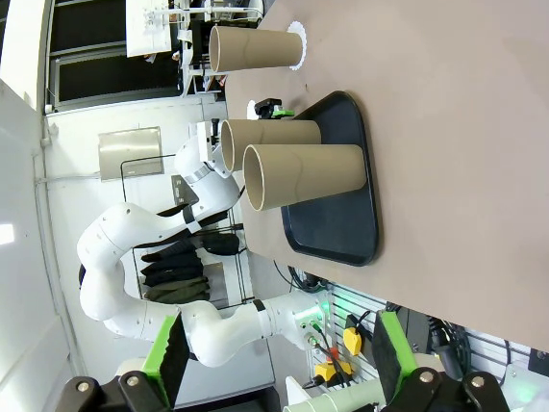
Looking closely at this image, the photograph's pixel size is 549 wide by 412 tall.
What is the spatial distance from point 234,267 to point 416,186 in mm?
4042

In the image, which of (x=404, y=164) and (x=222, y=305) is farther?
(x=222, y=305)

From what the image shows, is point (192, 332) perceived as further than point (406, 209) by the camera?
Yes

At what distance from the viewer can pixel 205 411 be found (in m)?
4.641

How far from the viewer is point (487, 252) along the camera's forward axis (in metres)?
0.299

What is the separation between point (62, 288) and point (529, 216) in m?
4.508

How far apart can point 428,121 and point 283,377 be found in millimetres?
4358

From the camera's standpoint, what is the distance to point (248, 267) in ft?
14.274

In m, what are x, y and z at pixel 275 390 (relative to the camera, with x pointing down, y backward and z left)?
(2.658, -4.584, -0.019)

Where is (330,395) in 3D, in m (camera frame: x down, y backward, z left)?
(0.403, -0.667, -0.121)

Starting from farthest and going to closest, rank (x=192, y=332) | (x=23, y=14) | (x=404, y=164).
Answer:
(x=23, y=14) → (x=192, y=332) → (x=404, y=164)

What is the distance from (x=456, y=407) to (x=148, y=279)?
403.8 centimetres

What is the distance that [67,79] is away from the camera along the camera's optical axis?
3.713 metres

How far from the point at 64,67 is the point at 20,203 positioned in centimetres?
196.1

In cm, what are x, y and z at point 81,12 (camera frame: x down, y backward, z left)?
(-255.3, -357.7, 248.9)

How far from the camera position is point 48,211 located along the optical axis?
11.685 ft

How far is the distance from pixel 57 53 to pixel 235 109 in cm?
399.4

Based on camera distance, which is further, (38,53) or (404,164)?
(38,53)

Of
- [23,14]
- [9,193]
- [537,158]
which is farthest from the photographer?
[23,14]

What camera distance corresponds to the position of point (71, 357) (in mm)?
3449

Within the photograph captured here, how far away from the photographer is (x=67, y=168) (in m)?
3.690

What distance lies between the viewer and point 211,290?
420.3 cm

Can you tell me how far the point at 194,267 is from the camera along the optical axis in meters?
3.936
